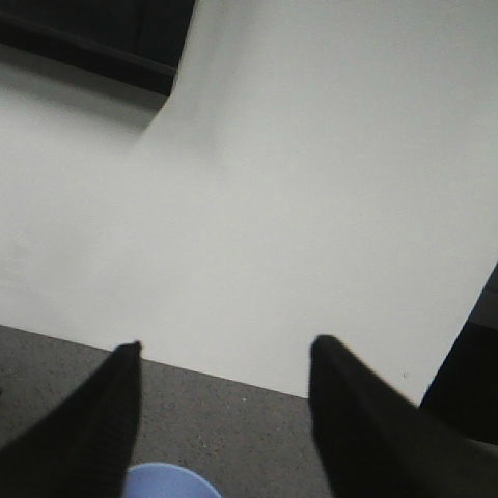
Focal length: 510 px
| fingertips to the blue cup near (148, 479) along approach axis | 15.2 centimetres. |
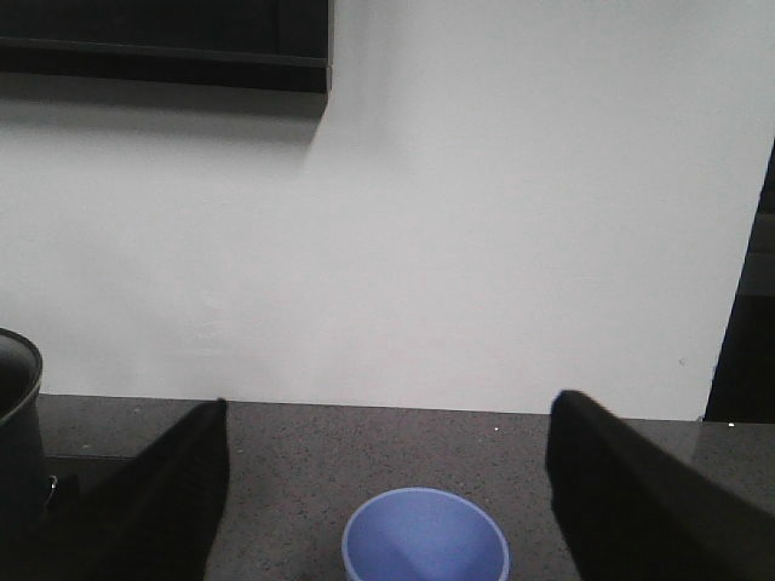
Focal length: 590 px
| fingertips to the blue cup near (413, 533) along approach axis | 16.3 centimetres. |
